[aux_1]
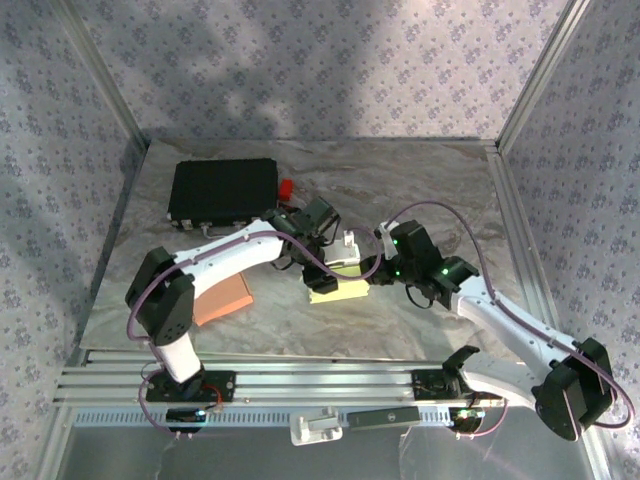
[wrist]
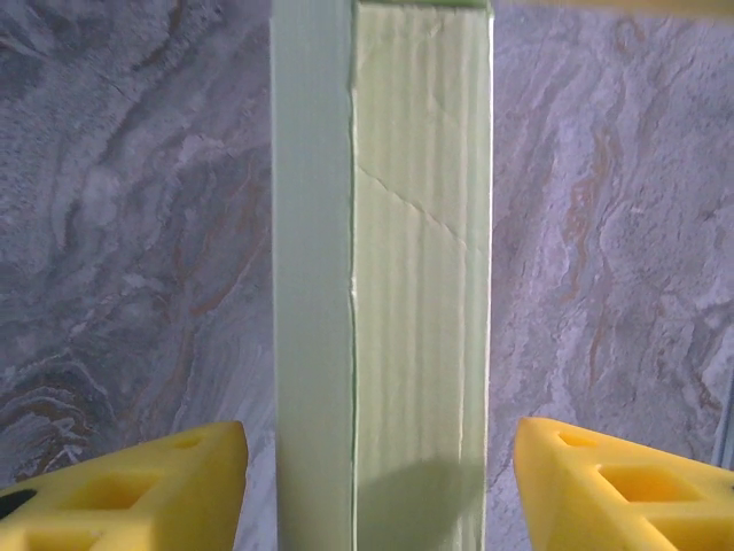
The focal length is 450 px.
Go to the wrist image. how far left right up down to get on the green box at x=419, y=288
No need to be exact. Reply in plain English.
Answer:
1 cm right and 3 cm up, then it's aligned.
